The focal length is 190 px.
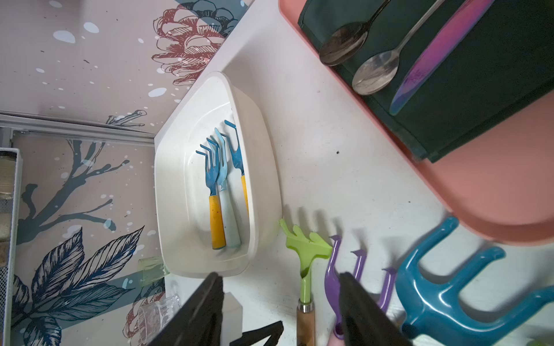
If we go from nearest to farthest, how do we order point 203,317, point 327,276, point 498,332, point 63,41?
point 203,317 < point 498,332 < point 327,276 < point 63,41

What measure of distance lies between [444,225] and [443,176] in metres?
0.040

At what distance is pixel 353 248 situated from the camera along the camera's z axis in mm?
226

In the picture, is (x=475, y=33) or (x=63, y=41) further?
(x=63, y=41)

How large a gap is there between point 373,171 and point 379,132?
3.9 centimetres

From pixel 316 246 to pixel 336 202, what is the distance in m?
0.061

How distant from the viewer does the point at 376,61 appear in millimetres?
200

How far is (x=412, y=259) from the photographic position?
18.2cm

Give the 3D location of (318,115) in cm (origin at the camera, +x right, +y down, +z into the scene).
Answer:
(5.5, -6.9, 25.9)

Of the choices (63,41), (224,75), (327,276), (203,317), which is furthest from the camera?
(63,41)

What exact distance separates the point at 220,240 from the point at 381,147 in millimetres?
330

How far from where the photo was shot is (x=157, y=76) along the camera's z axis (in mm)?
533

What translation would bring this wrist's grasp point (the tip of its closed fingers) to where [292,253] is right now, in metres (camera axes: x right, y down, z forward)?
(0.021, 0.063, 0.191)

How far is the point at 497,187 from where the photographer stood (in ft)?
0.486

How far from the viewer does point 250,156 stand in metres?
0.243

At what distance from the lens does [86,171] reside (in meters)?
0.648

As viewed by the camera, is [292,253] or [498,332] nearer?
[498,332]

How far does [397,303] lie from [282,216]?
0.529 ft

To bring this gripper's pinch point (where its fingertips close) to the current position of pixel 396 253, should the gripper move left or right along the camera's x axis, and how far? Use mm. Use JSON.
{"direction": "right", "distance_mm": 119}

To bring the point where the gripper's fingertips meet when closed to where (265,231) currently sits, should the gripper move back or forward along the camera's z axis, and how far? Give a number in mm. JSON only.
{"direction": "forward", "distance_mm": 149}

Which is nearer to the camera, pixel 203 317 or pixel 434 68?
pixel 203 317

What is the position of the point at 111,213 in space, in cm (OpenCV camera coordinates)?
(-57.2, 13.6, 66.6)

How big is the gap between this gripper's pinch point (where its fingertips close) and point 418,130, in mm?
159

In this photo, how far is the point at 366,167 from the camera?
217 mm

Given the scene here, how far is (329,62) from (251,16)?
0.729ft

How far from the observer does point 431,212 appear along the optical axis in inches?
7.00

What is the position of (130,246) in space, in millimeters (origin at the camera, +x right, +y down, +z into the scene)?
(-517, 247, 679)
